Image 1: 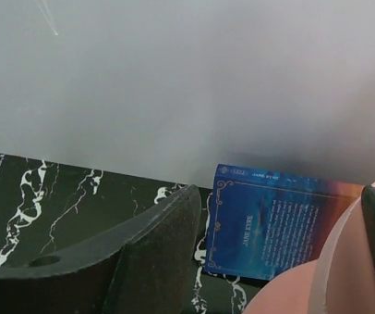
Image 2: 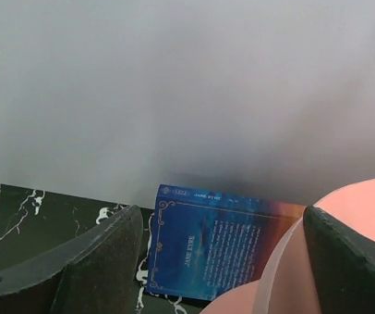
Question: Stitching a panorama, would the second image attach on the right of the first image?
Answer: Yes

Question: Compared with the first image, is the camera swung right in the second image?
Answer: Yes

